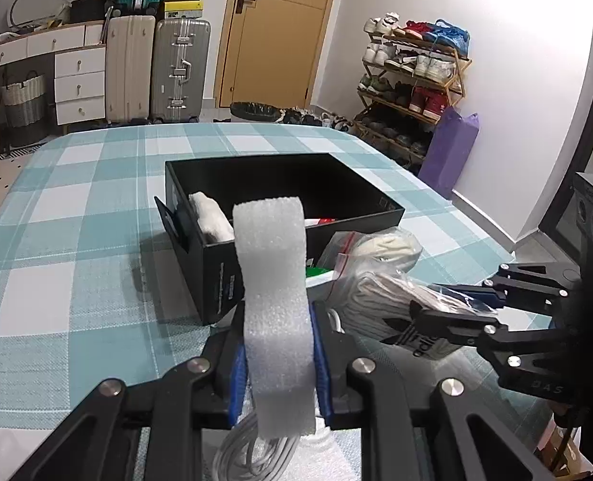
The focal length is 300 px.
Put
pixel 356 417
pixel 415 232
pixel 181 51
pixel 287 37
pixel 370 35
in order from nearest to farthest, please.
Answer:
pixel 356 417 → pixel 415 232 → pixel 181 51 → pixel 370 35 → pixel 287 37

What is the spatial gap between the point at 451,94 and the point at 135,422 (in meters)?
1.77

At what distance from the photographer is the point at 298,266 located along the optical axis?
0.10m

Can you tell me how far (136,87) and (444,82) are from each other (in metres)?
1.76

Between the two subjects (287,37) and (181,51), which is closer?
(181,51)

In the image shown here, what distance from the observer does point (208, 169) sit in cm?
24.5

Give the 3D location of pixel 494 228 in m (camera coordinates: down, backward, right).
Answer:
(-0.062, -1.356, 1.094)

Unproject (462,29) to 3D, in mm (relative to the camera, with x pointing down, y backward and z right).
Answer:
(-1126, -1090, 921)

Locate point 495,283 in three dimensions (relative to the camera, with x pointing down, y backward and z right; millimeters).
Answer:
(31, -173, 143)

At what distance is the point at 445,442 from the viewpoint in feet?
0.17

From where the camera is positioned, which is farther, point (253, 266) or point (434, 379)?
point (434, 379)

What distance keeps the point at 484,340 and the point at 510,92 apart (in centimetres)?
160.2

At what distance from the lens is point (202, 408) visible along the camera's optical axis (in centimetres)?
6.6

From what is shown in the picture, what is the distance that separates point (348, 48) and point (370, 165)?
2.16 meters

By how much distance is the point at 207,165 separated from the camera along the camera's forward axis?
242 millimetres

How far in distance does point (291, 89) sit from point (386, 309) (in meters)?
2.67

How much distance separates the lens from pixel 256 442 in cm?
13.6

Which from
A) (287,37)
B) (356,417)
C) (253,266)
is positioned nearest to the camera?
(356,417)

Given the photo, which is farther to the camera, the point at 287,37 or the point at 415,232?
the point at 287,37

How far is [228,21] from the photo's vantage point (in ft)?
5.82

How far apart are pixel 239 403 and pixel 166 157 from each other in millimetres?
395

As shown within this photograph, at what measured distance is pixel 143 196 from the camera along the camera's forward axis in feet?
0.98

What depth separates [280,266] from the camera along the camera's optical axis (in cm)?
9.8
